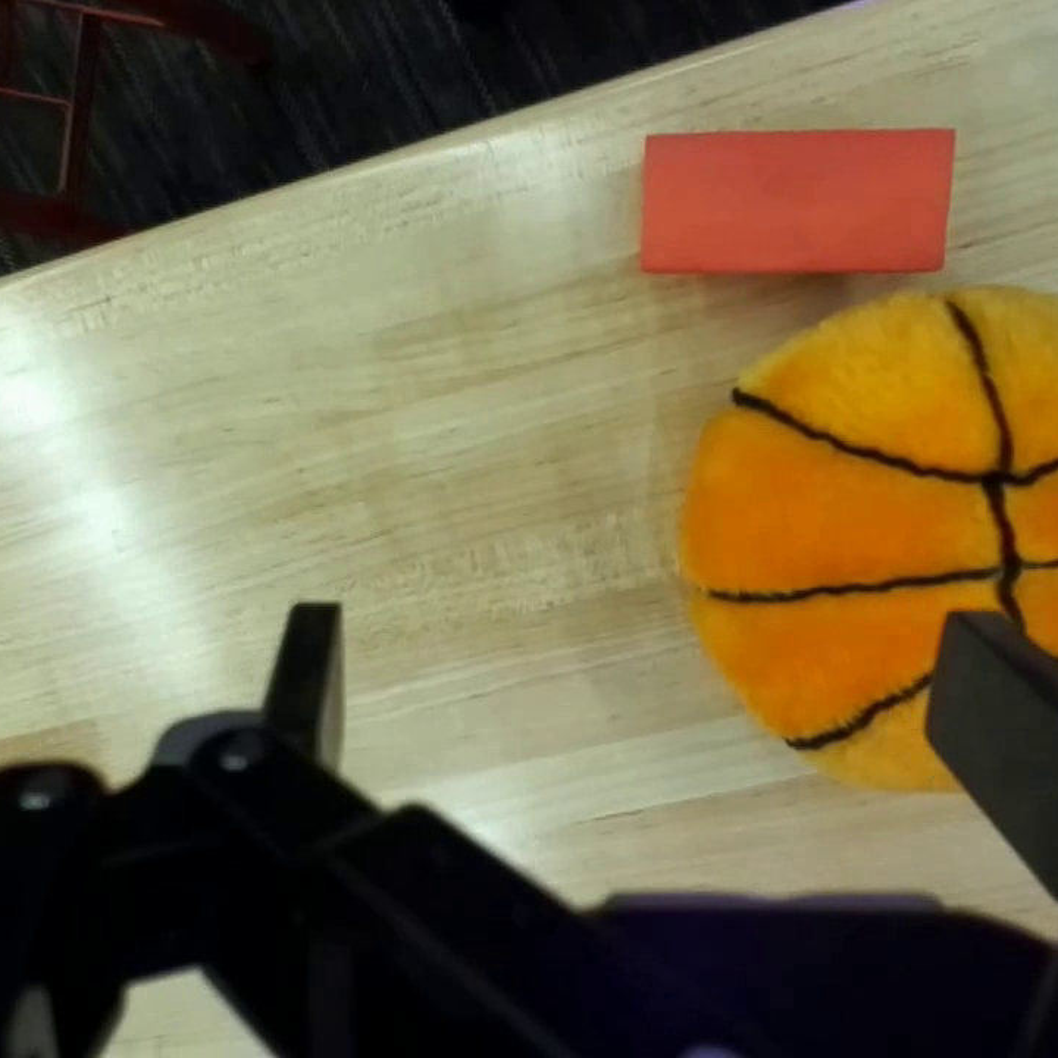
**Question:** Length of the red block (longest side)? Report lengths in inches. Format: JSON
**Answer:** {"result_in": 3.2}

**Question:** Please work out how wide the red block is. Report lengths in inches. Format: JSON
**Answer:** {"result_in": 1.5}

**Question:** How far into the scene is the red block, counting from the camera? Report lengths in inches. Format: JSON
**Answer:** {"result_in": 11.4}

